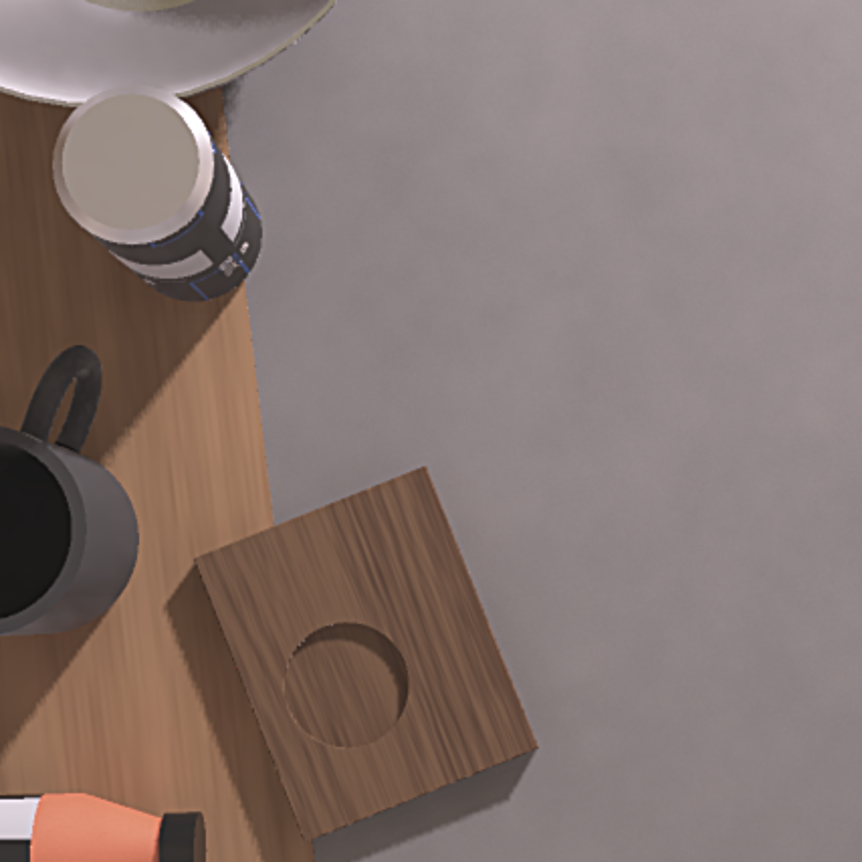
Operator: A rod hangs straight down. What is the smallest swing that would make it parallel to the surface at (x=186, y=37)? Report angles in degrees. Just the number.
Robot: 47
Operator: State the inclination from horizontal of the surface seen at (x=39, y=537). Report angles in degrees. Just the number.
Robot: 0
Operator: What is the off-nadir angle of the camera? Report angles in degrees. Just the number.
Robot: 6
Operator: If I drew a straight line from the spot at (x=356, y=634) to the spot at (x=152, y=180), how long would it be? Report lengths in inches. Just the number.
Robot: 8.0
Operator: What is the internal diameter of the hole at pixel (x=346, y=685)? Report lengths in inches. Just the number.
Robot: 1.9
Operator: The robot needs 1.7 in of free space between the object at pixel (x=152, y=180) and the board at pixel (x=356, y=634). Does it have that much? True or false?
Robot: True.
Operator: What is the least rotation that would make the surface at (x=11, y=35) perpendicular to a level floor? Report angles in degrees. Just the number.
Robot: 42
